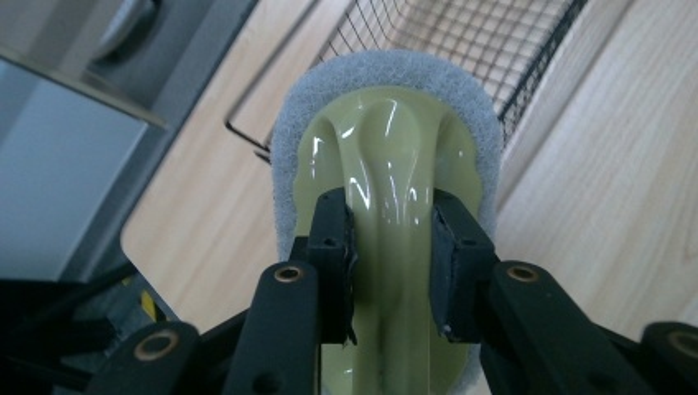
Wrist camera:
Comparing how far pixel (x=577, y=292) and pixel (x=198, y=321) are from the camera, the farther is pixel (x=198, y=321).
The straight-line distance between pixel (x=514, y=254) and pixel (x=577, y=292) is 45 mm.
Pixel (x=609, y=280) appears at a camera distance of 233 mm.
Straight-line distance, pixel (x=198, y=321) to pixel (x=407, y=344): 338 mm.
